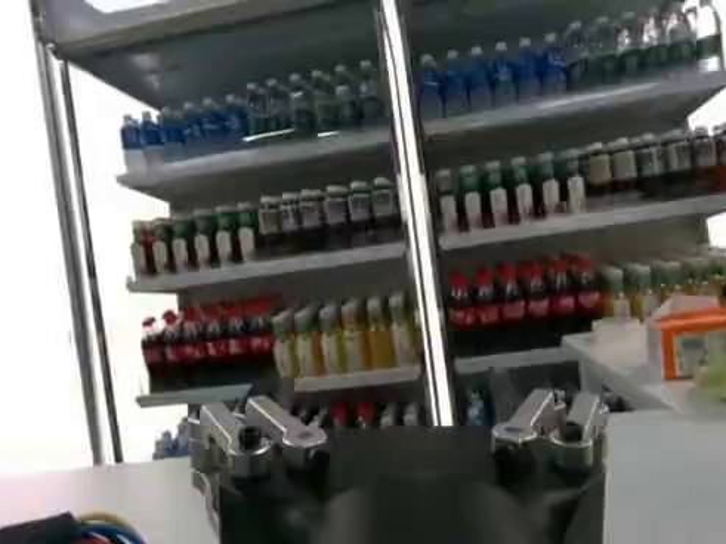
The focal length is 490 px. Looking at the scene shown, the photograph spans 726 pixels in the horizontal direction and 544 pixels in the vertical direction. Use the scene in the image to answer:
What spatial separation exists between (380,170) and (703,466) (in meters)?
1.358

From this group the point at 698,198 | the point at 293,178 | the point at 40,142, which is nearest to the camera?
the point at 698,198

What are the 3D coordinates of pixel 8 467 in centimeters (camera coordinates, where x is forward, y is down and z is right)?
(238.1, 94.1, -170.5)

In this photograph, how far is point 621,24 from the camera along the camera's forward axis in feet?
4.628

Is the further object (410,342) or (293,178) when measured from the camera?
(293,178)

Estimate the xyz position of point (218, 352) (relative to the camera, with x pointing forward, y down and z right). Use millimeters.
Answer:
(1504, 246, -441)

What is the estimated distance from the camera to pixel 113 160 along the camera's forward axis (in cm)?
227.1

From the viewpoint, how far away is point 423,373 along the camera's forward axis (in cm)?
129.5

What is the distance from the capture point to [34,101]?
7.712 ft

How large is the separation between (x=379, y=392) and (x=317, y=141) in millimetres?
815

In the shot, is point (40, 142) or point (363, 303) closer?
point (363, 303)

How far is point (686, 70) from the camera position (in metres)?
1.384

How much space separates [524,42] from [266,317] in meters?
1.133

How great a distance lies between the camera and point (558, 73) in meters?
1.416

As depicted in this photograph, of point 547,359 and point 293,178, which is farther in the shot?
point 293,178

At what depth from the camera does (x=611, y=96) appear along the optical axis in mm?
1344

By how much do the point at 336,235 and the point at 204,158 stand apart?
48.4 centimetres

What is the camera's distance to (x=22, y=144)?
2.354m

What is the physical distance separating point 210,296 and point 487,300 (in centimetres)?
102.9

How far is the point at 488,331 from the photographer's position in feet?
4.600

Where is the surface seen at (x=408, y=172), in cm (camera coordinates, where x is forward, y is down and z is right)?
(129.4, -26.2, 12.1)

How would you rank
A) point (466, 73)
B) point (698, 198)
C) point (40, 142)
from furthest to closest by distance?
1. point (40, 142)
2. point (466, 73)
3. point (698, 198)

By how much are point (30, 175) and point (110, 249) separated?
1.779ft
